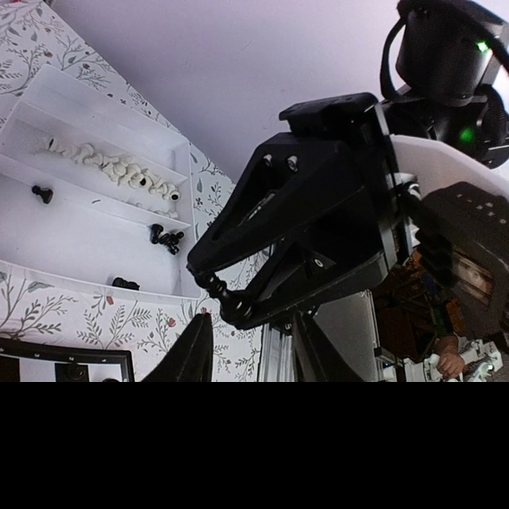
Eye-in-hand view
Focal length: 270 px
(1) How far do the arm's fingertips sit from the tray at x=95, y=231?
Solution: Approx. 24.7 cm
